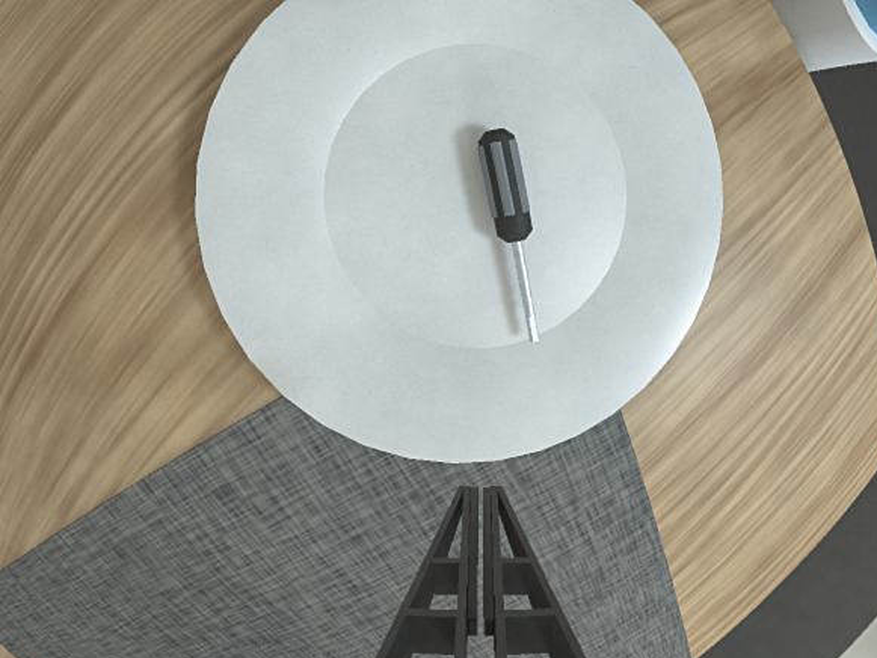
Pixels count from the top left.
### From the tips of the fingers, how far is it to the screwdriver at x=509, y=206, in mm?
97 millimeters.

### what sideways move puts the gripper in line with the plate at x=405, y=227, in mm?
Left: 27 millimeters.

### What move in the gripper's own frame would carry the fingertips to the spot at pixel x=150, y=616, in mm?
Left: 182 millimeters; down: 124 millimeters; forward: 28 millimeters.

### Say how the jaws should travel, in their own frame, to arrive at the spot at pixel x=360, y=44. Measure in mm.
Left: 42 millimeters; up: 128 millimeters; forward: 68 millimeters.

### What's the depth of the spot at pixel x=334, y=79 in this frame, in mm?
138 millimeters.

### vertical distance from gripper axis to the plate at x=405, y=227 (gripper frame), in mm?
Up: 60 millimeters.

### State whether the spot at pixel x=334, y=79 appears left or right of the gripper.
Left.

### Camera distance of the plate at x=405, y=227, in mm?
164 millimeters.

